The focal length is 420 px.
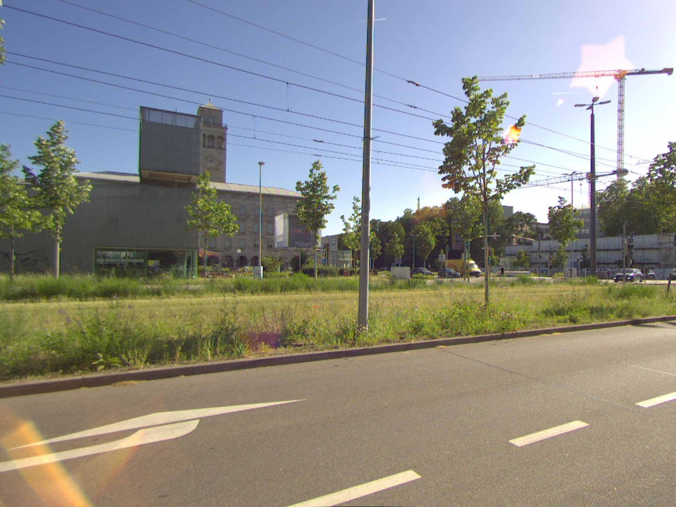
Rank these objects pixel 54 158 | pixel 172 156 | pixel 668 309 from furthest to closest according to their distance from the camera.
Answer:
1. pixel 172 156
2. pixel 54 158
3. pixel 668 309

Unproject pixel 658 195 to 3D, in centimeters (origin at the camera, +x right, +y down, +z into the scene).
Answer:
(1225, -213, 1513)

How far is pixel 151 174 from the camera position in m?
37.7

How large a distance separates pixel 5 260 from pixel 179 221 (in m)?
11.5

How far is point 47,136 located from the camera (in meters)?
15.6

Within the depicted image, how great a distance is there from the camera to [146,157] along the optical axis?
3436 centimetres

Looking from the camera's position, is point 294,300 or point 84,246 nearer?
point 294,300

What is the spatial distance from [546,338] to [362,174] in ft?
15.0

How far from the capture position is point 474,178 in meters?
10.2

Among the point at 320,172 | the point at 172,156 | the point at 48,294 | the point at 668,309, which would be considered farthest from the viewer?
the point at 172,156

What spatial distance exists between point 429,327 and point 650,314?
675cm

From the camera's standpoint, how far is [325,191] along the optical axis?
19.8m

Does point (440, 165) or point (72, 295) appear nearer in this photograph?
point (440, 165)

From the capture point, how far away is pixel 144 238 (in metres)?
34.2

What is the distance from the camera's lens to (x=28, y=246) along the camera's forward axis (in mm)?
31292

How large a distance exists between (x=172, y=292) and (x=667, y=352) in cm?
1401

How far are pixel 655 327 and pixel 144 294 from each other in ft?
48.2

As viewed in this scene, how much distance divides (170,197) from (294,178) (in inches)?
762

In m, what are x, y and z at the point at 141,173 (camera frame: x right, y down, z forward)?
(-16.67, -6.55, 36.84)

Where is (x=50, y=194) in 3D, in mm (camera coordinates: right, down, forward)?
(-9747, -1915, 14889)

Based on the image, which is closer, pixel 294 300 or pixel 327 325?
pixel 327 325

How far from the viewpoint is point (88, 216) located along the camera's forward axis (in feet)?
107

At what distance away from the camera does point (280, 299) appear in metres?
12.9
